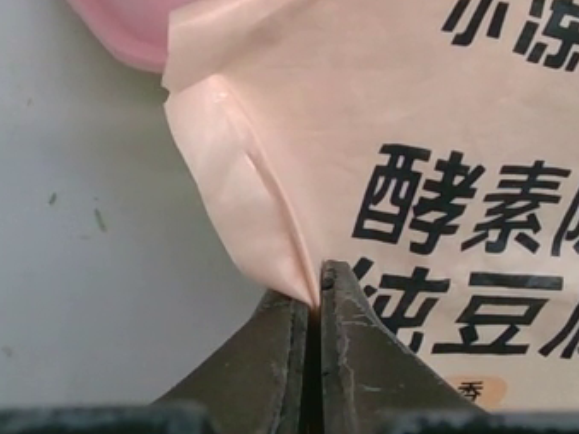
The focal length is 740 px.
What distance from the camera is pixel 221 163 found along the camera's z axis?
0.115m

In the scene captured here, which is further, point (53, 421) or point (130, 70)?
point (130, 70)

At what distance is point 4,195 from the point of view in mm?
386

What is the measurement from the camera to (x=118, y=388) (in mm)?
328

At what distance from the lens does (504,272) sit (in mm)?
153

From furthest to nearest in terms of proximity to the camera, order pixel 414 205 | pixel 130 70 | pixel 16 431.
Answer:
pixel 130 70, pixel 414 205, pixel 16 431

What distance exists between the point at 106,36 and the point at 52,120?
77 mm

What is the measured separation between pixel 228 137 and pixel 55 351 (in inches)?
9.83

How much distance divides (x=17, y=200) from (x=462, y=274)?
294 millimetres

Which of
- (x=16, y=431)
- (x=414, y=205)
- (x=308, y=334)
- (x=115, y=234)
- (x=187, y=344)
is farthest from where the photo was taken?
(x=115, y=234)

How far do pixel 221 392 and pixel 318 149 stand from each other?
5.4 cm

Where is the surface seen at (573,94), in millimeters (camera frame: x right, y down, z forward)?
(56, -24, 141)

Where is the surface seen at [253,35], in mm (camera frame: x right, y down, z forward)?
(-5, -28, 114)

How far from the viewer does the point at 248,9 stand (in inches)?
4.40

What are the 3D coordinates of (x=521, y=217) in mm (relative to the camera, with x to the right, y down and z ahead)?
(49, 0, 151)

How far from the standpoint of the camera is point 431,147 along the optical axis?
13.5 centimetres

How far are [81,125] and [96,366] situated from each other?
0.514 ft

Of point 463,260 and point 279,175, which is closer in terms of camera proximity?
point 279,175

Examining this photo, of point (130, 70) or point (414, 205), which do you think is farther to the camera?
point (130, 70)

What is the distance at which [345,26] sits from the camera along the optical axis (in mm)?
119

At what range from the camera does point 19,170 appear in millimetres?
399

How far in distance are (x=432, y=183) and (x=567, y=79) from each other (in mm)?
34

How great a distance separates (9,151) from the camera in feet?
1.332
